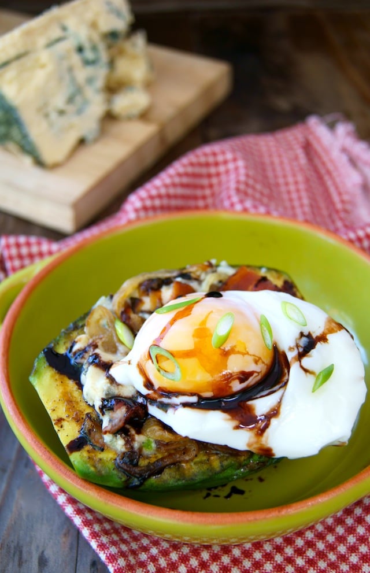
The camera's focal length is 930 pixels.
- Judging by the image, how wide do you think the grilled avocado half at column 129, row 421 is in centimetres?
- Best guess: 7 centimeters.
- Determine the length of the egg white at column 288, row 401. Answer in centimetres.
- 8 centimeters end to end.
- the runny egg yolk at column 206, row 348 broader than 2 centimeters
Write 1 for yes and 0 for no.
- 1
- The poached egg at column 248, row 372 and the sliced green onion at column 176, row 306: distance in centimetres?
- Looks like 3 centimeters.
- What depth would a depth sensor at the camera report for the poached egg at column 248, row 372 in centimetres?
- I'd estimate 30 centimeters.
